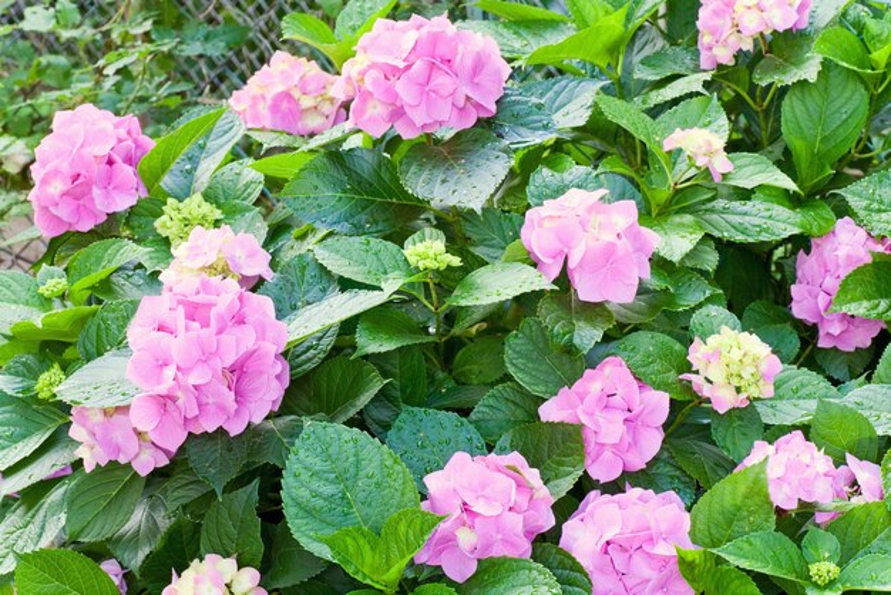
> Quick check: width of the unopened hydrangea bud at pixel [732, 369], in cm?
8.1 cm.
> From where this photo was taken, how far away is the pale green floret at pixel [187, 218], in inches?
64.8 in.
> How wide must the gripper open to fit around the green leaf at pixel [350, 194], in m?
0.080 m.
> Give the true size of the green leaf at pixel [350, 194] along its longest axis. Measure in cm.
13.0 cm.
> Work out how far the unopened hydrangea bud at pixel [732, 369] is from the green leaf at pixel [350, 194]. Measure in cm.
39.6 cm.
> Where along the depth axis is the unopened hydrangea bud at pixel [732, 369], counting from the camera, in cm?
143.9 cm.
